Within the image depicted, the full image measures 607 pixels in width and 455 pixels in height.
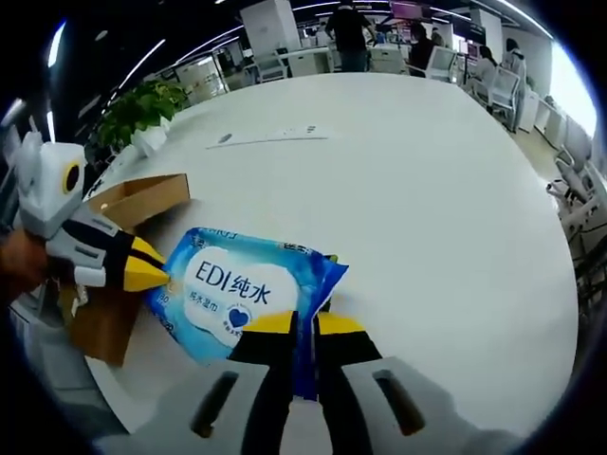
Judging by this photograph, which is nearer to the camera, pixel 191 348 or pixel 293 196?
pixel 191 348

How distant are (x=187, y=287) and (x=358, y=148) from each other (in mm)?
286

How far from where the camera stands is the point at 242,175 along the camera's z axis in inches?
11.75

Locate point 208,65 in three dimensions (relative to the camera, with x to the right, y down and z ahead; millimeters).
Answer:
(-2848, -4704, 4020)

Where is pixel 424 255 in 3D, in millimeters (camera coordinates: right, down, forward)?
(113, 30, 161)

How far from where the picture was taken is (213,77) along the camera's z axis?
14.093 ft

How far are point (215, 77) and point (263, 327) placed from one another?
260.81 inches

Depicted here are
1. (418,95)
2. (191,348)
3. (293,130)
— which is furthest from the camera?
(418,95)

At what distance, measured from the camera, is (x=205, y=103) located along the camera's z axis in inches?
34.70

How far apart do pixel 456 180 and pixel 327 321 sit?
9.70 inches

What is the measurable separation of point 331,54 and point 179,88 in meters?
2.568

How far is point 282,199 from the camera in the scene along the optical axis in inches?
9.61

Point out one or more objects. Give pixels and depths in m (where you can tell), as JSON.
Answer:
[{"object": "potted plant", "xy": [142, 109]}, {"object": "pack", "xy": [237, 289], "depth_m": 0.142}]

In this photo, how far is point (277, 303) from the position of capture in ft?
0.436

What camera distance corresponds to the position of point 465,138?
10.10 inches

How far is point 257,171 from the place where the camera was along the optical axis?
0.972ft

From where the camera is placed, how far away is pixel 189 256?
17.1 centimetres
